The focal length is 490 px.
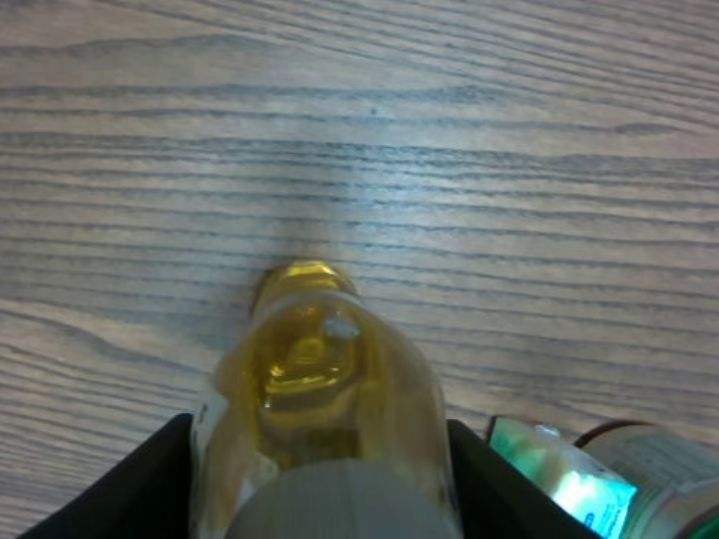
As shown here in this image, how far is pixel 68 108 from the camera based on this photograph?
0.181 m

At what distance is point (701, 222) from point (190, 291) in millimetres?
214

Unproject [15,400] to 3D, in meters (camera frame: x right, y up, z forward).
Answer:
(-0.141, -0.054, 0.187)

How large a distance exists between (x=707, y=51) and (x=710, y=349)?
0.124 metres

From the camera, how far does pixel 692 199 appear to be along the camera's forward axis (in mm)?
213

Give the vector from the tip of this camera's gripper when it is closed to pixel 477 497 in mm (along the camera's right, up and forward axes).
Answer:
(26, 1, -24)

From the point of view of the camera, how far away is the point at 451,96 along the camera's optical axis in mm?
198

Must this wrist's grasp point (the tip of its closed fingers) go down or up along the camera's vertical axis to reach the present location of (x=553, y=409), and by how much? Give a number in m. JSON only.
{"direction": "down", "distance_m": 0.025}

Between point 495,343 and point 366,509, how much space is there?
154 mm

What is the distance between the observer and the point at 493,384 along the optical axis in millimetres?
209

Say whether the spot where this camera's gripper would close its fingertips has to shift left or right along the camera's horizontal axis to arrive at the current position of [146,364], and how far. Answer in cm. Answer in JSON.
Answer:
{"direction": "left", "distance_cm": 7.8}

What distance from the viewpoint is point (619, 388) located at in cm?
21.5

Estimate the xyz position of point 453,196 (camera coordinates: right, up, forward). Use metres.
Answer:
(0.037, 0.029, 0.201)

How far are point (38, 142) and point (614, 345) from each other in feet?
0.820

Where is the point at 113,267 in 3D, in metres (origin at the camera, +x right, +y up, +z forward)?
(-0.099, 0.001, 0.188)

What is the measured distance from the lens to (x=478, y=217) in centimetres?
20.3

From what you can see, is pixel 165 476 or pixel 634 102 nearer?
pixel 165 476

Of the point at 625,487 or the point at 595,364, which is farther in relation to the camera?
the point at 595,364

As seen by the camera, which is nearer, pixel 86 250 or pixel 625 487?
pixel 625 487

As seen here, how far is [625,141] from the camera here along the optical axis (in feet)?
0.682

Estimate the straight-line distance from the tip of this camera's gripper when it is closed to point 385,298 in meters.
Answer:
0.110

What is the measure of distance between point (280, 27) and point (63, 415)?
0.590 feet

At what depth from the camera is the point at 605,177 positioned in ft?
0.682

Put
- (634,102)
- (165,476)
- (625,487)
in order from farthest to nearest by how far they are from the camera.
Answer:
(634,102)
(625,487)
(165,476)

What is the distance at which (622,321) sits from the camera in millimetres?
213

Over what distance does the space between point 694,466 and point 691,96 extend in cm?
14.4

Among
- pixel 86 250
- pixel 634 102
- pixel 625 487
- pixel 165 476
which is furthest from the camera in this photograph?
pixel 634 102
